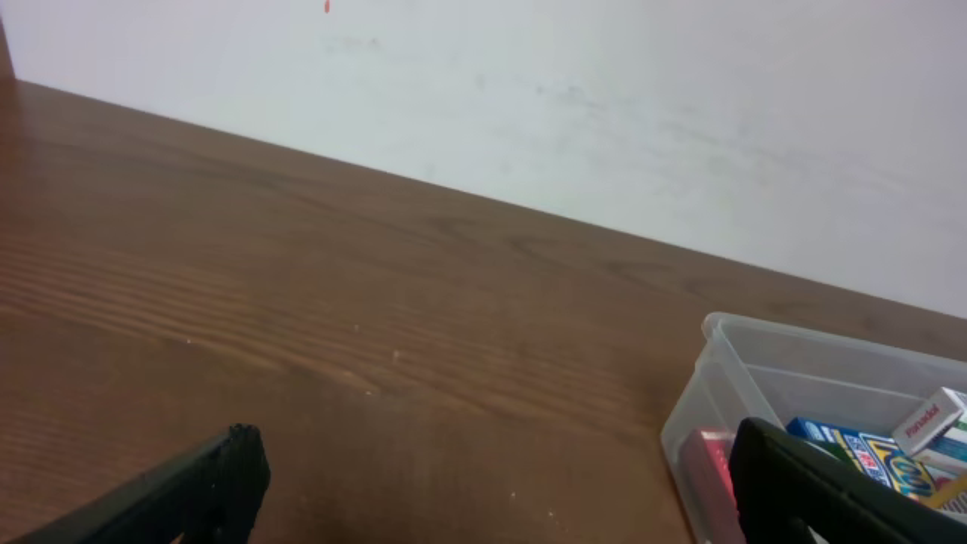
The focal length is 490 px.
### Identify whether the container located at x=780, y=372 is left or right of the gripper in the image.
Right

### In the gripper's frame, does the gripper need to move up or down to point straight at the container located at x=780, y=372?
Down

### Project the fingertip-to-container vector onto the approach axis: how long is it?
19.3 centimeters

